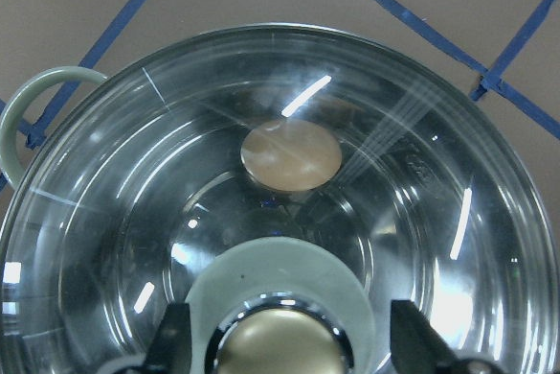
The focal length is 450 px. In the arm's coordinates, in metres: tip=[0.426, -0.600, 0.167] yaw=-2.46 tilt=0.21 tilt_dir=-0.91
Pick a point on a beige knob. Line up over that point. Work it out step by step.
Beige knob: at (280, 349)
Where the gripper would land: (288, 320)
Gap right in the image ≈ -0.005 m
Gap up in the image ≈ -0.001 m
Image right, in the arm's axes = (cos(yaw), sin(yaw)) = (cos(-2.46), sin(-2.46)) = (-0.777, -0.630)
Image up, in the arm's axes = (-sin(yaw), cos(yaw)) = (0.630, -0.777)
Move = gap right × image right + gap up × image up = -0.005 × (-0.777, -0.630) + (-0.001) × (0.630, -0.777) = (0.003, 0.004) m
Goal = tip + move = (0.426, -0.600) + (0.003, 0.004) = (0.429, -0.596) m
Distance to move = √(0.003² + 0.004²) = 0.005 m
Lined up before moving (within 0.02 m)? 0.005 < 0.02, so yes
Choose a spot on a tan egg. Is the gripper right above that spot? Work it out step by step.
Tan egg: at (290, 154)
Where the gripper would land: (288, 320)
Gap right in the image ≈ 0.008 m
Gap up in the image ≈ 0.069 m
Image right, in the arm's axes = (cos(yaw), sin(yaw)) = (cos(-2.46), sin(-2.46)) = (-0.777, -0.630)
Image up, in the arm's axes = (-sin(yaw), cos(yaw)) = (0.630, -0.777)
Move = gap right × image right + gap up × image up = 0.008 × (-0.777, -0.630) + 0.069 × (0.630, -0.777) = (0.037, -0.059) m
Goal = tip + move = (0.426, -0.600) + (0.037, -0.059) = (0.463, -0.659) m
Distance to move = √(0.037² + (-0.059)²) = 0.070 m
Lined up (within 0.02 m)? 0.070 ≥ 0.02, so no
